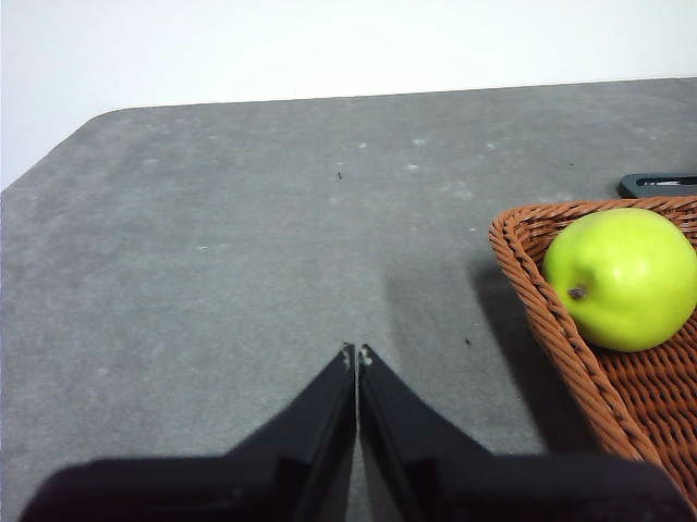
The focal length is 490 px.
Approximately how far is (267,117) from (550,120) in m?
0.363

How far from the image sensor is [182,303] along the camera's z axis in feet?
1.106

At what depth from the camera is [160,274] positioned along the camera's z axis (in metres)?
0.367

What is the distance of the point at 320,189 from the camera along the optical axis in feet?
1.558

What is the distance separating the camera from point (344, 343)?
30.0 centimetres

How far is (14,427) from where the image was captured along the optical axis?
0.257 m

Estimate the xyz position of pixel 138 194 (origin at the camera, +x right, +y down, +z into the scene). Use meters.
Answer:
(-0.211, -0.066, 0.482)

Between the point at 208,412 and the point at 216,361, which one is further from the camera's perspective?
the point at 216,361

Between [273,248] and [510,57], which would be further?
[510,57]

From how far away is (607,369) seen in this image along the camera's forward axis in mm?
256

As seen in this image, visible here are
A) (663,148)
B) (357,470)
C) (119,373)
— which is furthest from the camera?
(663,148)

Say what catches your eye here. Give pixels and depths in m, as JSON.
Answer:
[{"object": "green apple", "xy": [621, 277], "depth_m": 0.228}, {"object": "brown wicker basket", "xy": [545, 315], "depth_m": 0.217}]

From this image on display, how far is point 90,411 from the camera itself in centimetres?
26.4

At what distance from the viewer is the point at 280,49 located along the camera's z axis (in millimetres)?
688

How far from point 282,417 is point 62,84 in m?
0.769

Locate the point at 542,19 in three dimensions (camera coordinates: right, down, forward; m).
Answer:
(0.260, -0.339, 0.694)

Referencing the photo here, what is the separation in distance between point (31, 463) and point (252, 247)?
20.4 cm

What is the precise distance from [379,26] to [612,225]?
54.3cm
